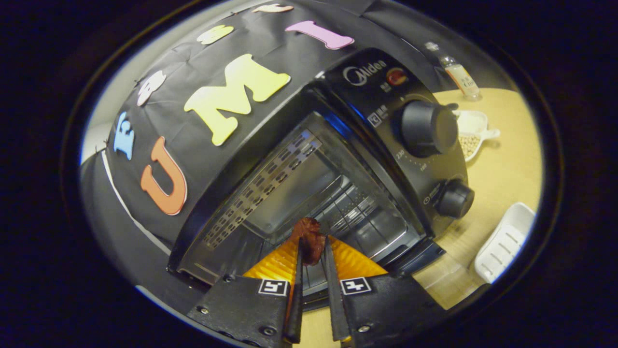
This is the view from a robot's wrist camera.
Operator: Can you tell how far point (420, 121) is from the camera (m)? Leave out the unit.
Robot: 0.056
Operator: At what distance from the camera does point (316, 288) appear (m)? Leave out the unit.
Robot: 0.121
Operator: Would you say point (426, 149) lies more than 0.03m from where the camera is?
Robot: yes
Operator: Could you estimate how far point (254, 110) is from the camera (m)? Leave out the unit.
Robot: 0.411
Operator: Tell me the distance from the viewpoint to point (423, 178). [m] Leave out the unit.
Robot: 0.074
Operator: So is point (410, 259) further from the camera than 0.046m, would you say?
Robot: yes
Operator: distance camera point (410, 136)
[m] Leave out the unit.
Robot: 0.063
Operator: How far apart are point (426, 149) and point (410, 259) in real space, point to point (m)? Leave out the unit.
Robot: 0.110
